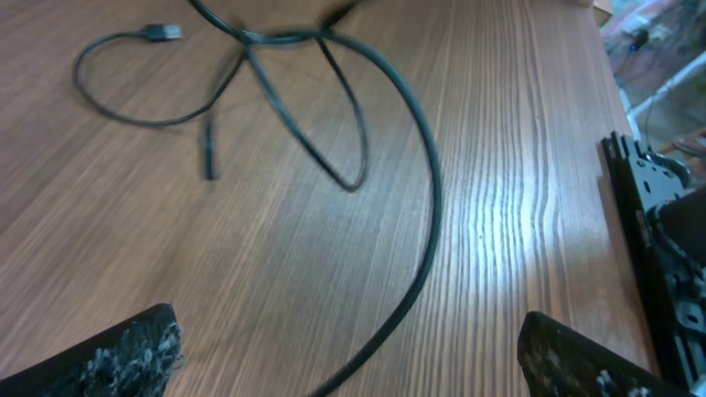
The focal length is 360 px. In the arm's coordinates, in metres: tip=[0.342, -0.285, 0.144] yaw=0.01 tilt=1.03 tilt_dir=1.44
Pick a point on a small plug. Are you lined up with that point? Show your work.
Small plug: pixel (158, 32)
Spot straight below the gripper: (296, 380)
Offset right in the picture: about -0.160 m
Offset up in the picture: about 0.296 m
Picture right, in the arm's axes = (cos(yaw), sin(yaw)) = (cos(0.01), sin(0.01)) = (1.000, 0.010)
Picture up, in the arm's axes = (-sin(yaw), cos(yaw)) = (-0.010, 1.000)
Move = offset right * picture right + offset up * picture up = -0.160 * (1.000, 0.010) + 0.296 * (-0.010, 1.000) = (-0.163, 0.294) m
Target = tip + move = (0.342, -0.285) + (-0.163, 0.294) = (0.179, 0.009) m
Length of the move = sqrt((-0.163)^2 + 0.294^2) = 0.336 m
Lined up (within 0.02 m)? 0.336 >= 0.02, so no
